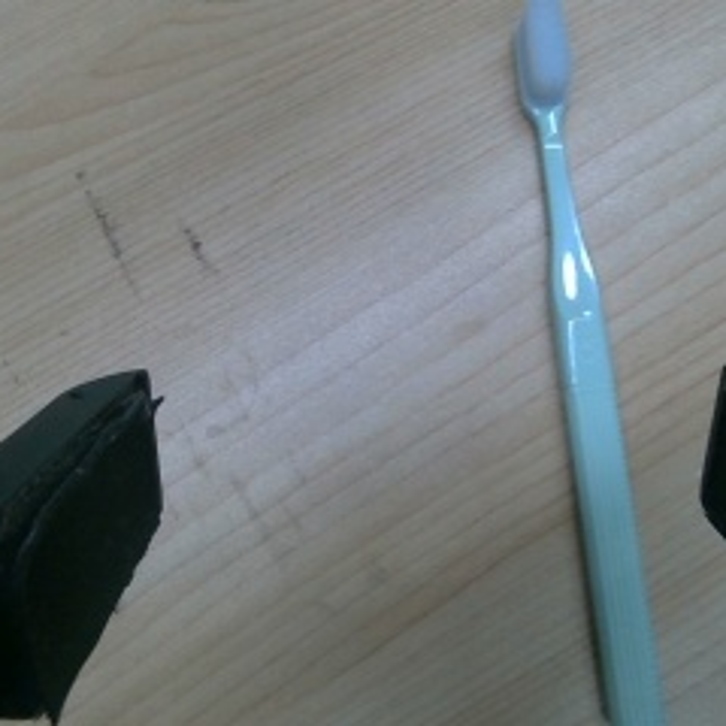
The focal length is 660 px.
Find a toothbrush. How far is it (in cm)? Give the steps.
Pixel: (542, 65)
Edges: (561, 367), (609, 360)
Span in the image = √((609 − 561)² + (367 − 360)²) = 49 px
Physical span ≈ 1.2 cm
Depth = focal length × physical span / span in the image = 660 × 1.2 / 49 = 16.2 cm
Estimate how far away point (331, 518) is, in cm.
17.2
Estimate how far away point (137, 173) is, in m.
0.189
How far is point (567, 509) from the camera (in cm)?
16.7
